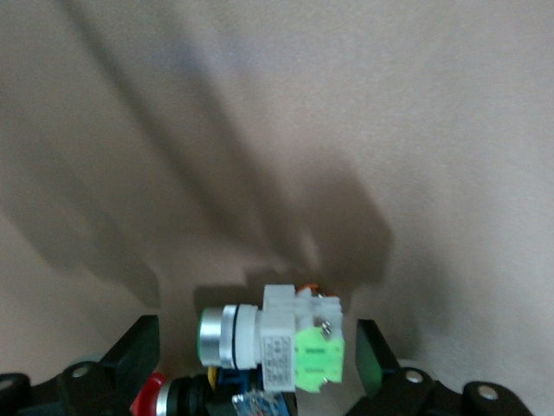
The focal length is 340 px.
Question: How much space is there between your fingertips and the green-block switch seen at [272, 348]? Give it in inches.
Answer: Something like 1 in.

